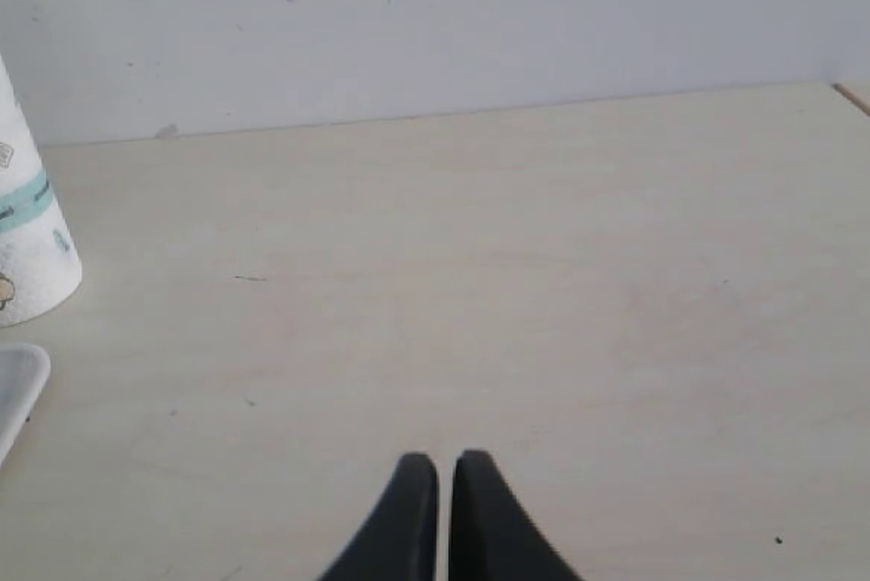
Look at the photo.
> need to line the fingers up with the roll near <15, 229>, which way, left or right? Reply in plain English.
Left, as far as I can tell.
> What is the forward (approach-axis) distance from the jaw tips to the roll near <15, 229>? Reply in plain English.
About 31.3 centimetres.
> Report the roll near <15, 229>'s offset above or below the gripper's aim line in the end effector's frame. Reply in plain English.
It's 3.3 centimetres down.
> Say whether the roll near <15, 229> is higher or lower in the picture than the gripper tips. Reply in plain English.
The roll near <15, 229> is higher in the picture.
